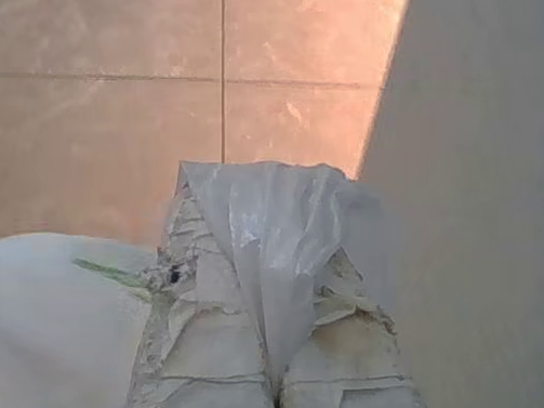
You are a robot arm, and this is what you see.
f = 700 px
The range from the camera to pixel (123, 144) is 104 centimeters.
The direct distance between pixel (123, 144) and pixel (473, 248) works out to 85 centimeters.
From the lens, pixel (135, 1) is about 128 centimeters away.
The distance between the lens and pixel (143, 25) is 124 centimeters.
